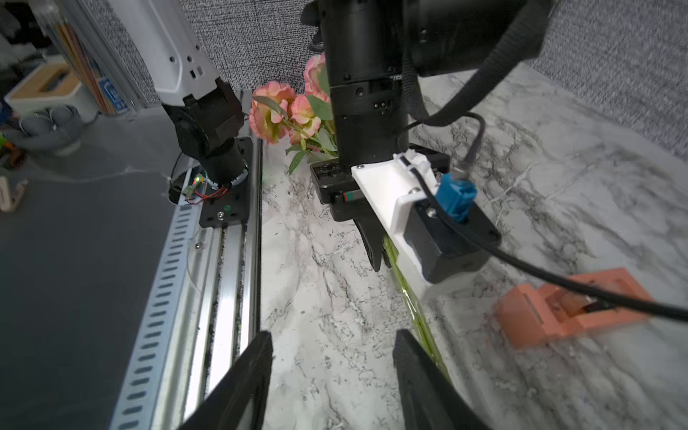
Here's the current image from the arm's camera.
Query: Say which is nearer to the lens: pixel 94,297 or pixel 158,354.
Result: pixel 158,354
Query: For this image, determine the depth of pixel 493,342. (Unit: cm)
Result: 25.8 cm
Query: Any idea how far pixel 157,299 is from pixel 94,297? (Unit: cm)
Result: 8.4 cm
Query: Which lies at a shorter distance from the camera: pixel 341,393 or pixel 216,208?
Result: pixel 341,393
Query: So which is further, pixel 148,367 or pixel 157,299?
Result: pixel 157,299
